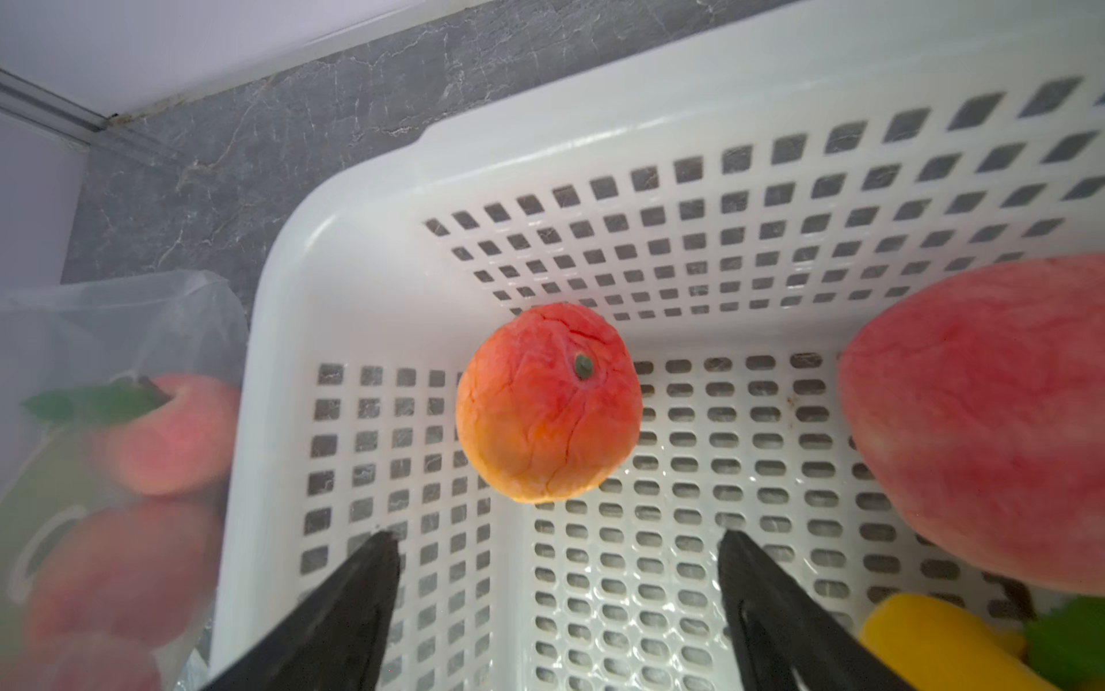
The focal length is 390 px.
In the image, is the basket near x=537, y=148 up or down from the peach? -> up
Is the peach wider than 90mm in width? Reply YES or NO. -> NO.
